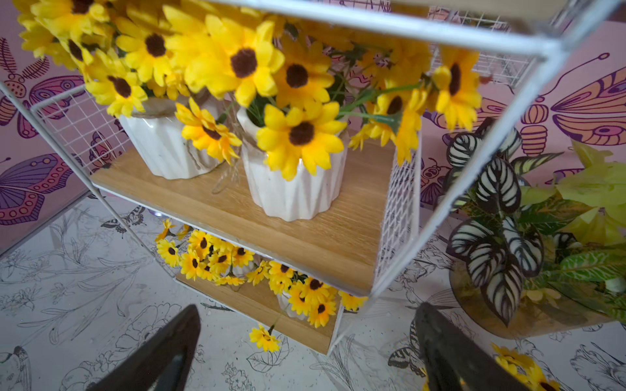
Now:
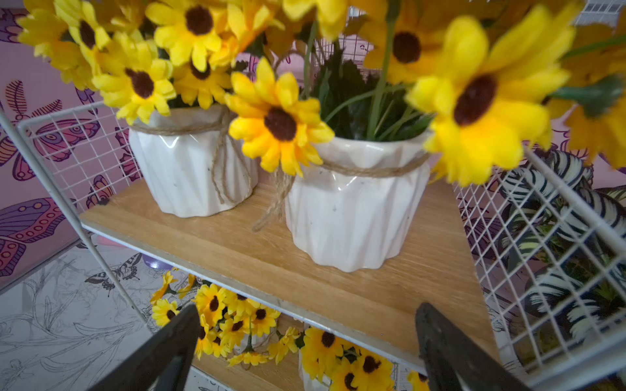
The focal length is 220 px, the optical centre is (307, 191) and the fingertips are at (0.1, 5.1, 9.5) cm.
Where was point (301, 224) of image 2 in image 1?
[253, 188]
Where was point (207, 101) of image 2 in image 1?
[174, 94]
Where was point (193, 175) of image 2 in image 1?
[173, 148]
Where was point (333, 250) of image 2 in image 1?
[275, 206]
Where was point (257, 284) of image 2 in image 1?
[223, 228]
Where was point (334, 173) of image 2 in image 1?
[265, 155]
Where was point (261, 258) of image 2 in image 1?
[227, 211]
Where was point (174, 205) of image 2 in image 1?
[162, 170]
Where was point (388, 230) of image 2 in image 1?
[311, 194]
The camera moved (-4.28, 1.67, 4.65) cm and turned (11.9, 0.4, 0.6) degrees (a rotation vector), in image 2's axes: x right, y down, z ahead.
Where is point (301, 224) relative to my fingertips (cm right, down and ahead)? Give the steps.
Match in image 1: (253, 188)
Lens distortion: small
With the camera's turn undone = (253, 188) rotated by (-11.9, -0.4, -0.6) degrees = (251, 235)
Shift in x = 251 − 301 = -50 px
Pixels from centre = 251 − 307 = -56 px
Depth = (focal length × move right − pixels from centre × move ahead) ÷ shift = (220 × (-4.28) − (-56) × 4.65) ÷ (-50) = (-941.6 − (-260.4)) ÷ (-50) = -681.2 ÷ (-50) = 13.6 cm
Right of the camera = (x − centre x) × depth ÷ focal length = (301 − 307) × 13.6 ÷ 220 = -0.4 cm
Down from the camera = (y − centre y) × depth ÷ focal length = (224 − 191) × 13.6 ÷ 220 = 2.0 cm
From the fingertips = (right, down, depth) − fingertips = (-0.4, 2.0, 13.6) − (0.1, 5.1, 9.5) = (-0.5, -3.1, 4.1) cm
If I closed now, would that point be between the fingertips? no
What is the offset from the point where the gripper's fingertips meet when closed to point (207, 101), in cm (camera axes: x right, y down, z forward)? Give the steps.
Match in image 1: (174, 94)
Lens distortion: small
With the camera's turn undone = (174, 94) rotated by (-11.9, -0.4, -0.6) degrees = (180, 146)
Shift in y = 146 − 101 = 45 px
Pixels from centre = 146 − 191 = -45 px
Depth = (focal length × move down − pixels from centre × move ahead) ÷ shift = (220 × 1.67 − (-45) × 4.65) ÷ 45 = (367.4 − (-209.25)) ÷ 45 = 576.65 ÷ 45 = 12.8 cm
Right of the camera ≈ -5.9 cm
Down from the camera ≈ -4.9 cm
From the fingertips = (right, down, depth) − fingertips = (-5.9, -4.9, 12.8) − (0.1, 5.1, 9.5) = (-6.0, -10.0, 3.3) cm
If I closed now, would that point be between the fingertips? no
